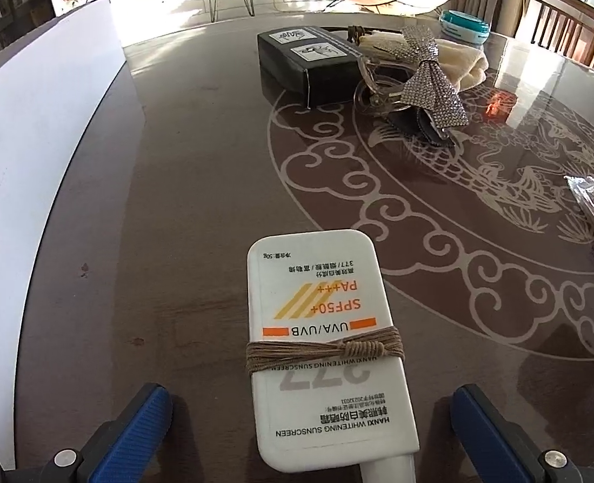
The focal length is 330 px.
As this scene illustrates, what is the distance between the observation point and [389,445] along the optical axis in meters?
0.07

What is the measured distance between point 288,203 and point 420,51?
12.8cm

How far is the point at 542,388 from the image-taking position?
0.10m

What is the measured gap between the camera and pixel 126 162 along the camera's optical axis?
0.20m

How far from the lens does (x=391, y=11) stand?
1388mm

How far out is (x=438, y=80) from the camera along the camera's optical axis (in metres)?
0.17

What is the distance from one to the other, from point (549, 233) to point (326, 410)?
16.4 cm

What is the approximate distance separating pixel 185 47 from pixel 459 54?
11.62 inches

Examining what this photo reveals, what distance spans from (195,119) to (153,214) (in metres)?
0.09

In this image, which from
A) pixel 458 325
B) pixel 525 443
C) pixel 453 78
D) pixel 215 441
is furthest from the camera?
pixel 453 78

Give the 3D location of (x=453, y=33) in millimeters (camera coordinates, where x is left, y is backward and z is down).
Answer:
(-209, -363, -301)

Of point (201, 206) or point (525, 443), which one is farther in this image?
point (201, 206)

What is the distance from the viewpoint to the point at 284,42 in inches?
8.80

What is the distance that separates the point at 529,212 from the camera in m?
0.16

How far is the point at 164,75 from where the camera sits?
283 millimetres

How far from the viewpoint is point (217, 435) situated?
0.10 m

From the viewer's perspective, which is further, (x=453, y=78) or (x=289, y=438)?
(x=453, y=78)

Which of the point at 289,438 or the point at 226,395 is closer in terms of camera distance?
the point at 289,438

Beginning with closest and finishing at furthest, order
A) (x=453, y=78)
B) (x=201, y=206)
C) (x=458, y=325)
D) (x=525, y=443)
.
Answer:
(x=525, y=443), (x=458, y=325), (x=201, y=206), (x=453, y=78)

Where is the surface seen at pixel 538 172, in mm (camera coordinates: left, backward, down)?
(-167, -185, -55)

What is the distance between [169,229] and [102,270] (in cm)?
4.0

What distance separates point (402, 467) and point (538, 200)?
0.18 meters

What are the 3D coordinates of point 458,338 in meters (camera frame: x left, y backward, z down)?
(-0.065, -0.118, 0.037)
